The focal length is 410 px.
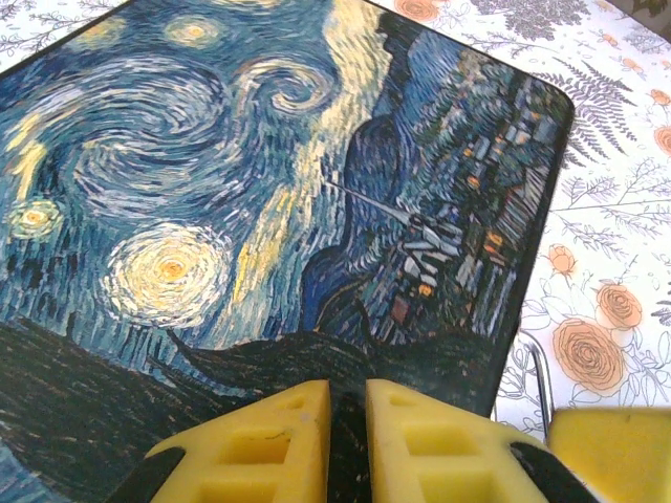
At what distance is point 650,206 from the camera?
0.900ft

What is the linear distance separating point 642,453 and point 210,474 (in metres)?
0.114

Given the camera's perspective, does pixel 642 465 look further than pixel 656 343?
No

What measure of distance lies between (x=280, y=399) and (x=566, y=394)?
0.174 meters

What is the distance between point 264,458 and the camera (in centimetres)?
7.3

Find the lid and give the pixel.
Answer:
(209,209)

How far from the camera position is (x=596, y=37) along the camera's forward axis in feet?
1.237

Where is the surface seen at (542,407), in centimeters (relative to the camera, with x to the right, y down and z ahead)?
(9.7, 7.4, 19.3)

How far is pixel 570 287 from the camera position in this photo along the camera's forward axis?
23.0 cm

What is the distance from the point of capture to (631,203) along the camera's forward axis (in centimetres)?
27.2

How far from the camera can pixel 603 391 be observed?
202mm

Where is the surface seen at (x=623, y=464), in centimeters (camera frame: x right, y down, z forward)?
(7.9, 5.9, 11.2)

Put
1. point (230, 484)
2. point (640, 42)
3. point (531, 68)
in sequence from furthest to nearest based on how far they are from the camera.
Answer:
point (640, 42) > point (531, 68) > point (230, 484)

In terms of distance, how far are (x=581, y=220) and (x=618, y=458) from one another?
180 mm

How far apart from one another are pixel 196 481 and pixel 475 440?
0.142ft

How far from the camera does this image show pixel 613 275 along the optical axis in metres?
0.240

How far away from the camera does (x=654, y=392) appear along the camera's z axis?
0.676ft

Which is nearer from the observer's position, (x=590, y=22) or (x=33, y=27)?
(x=33, y=27)
